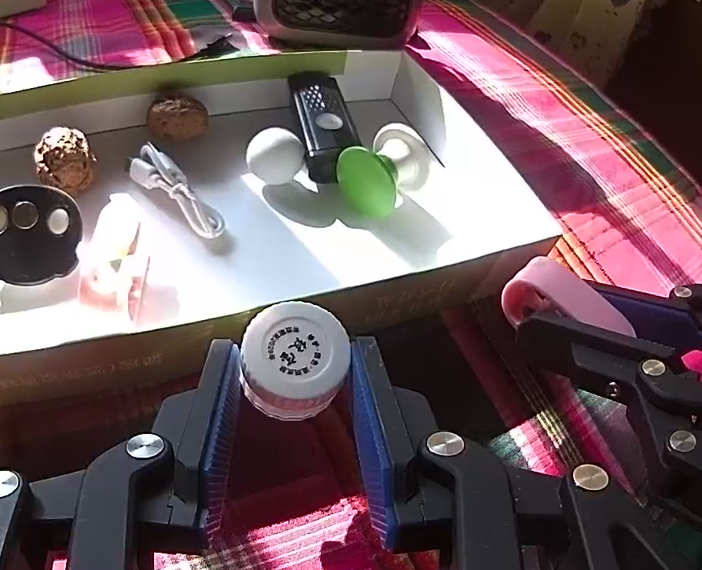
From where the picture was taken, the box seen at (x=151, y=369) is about 14 centimetres away.
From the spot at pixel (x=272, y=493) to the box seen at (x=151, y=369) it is 6 centimetres.
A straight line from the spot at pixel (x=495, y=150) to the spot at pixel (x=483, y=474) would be 17 centimetres long.
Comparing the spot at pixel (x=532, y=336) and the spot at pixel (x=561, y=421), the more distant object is the spot at pixel (x=561, y=421).
